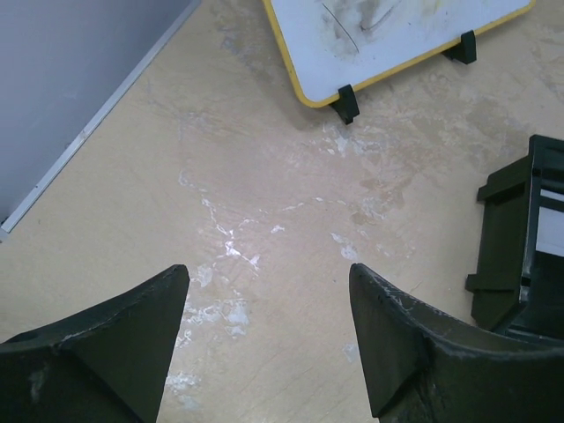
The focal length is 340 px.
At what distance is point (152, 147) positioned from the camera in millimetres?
351

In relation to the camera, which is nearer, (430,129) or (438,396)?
(438,396)

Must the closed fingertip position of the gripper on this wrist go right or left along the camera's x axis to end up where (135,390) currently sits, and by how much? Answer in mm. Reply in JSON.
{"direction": "left", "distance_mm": 34}

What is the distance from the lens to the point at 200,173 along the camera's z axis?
13.65 inches

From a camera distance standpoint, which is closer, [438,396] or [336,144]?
[438,396]

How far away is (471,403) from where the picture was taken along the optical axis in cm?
5.6

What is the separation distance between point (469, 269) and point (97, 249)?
363 millimetres

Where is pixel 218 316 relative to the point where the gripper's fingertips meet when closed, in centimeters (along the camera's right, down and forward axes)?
(-5.5, 7.1, 17.1)

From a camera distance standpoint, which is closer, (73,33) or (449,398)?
(449,398)

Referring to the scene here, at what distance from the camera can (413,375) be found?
0.077 meters

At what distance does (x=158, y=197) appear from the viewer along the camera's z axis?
1.117ft

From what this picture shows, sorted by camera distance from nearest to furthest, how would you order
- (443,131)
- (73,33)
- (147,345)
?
(147,345), (73,33), (443,131)

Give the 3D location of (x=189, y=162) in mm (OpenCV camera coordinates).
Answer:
(-98, -53, 349)

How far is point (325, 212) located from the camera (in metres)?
0.342

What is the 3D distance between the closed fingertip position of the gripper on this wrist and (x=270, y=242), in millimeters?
186

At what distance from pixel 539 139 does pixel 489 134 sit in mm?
89

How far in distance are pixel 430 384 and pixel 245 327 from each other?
0.267 m

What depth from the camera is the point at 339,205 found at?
1.128 feet

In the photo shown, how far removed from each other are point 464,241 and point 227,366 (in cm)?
25.9

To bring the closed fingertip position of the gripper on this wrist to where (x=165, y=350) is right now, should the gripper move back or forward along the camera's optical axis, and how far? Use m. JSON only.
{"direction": "back", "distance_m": 0.030}

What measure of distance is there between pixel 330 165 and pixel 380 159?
0.053 metres

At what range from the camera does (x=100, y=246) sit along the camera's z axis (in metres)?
0.329

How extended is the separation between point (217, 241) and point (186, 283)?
18.8cm

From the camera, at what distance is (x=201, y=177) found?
346 millimetres

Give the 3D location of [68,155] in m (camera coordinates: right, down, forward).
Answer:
(-0.228, -0.062, 0.355)

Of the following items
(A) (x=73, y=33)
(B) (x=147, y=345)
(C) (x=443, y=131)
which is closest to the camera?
(B) (x=147, y=345)

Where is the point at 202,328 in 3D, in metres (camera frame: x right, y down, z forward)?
(-0.078, 0.105, 0.317)
